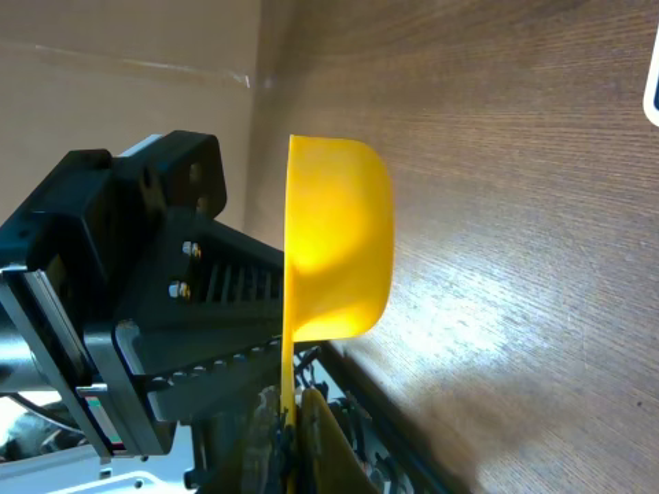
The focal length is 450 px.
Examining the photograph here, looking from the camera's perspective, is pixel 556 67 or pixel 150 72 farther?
pixel 150 72

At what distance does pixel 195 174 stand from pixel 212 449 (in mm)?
223

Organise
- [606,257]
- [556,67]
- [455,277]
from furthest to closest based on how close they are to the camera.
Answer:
[455,277]
[556,67]
[606,257]

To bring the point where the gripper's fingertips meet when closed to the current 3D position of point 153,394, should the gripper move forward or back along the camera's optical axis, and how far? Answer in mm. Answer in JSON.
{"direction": "forward", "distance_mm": 43}

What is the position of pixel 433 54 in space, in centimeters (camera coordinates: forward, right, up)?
(35.9, 8.1, 15.3)

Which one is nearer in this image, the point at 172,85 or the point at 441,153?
the point at 441,153

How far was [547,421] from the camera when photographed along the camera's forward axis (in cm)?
26.2

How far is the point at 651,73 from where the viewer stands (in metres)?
0.200

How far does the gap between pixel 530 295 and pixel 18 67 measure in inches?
32.34

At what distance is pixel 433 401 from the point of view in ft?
1.162

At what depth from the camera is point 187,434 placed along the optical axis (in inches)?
13.03

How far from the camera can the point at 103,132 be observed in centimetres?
76.2

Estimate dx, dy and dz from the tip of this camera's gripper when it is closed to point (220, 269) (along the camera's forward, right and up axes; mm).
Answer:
(66, -33, 26)

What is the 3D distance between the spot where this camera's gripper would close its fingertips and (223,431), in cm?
27.1

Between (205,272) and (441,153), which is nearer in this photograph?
(205,272)

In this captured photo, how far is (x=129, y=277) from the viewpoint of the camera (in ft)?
0.449

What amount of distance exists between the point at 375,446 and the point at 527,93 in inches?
11.43

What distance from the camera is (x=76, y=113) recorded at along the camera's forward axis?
0.738 metres

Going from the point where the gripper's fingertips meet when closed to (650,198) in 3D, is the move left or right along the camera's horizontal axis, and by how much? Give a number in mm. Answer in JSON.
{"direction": "right", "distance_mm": 155}

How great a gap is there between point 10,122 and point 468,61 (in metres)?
0.745

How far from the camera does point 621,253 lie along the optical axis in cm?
22.7

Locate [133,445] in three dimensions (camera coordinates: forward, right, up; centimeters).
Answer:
(15.3, -7.0, -7.0)

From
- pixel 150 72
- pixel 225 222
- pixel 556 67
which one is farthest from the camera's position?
pixel 225 222

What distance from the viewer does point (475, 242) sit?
31.5 centimetres

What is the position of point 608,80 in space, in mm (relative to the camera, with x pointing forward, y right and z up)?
(233, 140, 84)

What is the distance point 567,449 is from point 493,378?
0.059 m

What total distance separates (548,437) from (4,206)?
0.857 metres
